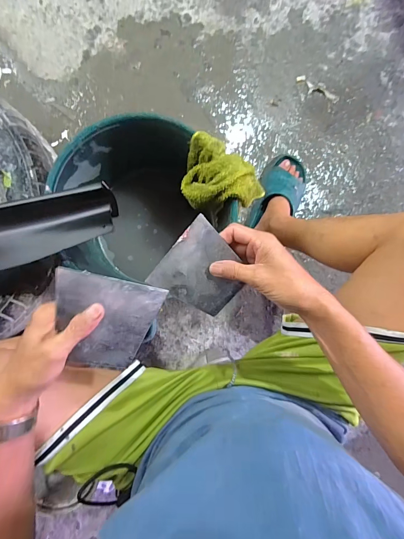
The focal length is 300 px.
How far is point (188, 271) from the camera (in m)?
0.362
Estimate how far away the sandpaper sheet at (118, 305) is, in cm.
30.6
